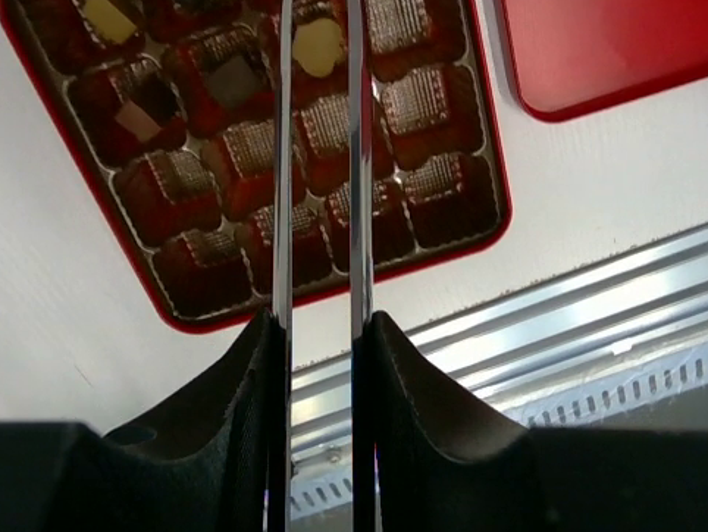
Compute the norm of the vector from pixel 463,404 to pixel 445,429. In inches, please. 0.5 in
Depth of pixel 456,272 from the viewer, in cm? 35.8 cm
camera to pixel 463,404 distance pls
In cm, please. 8.9 cm
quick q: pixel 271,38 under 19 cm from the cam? no
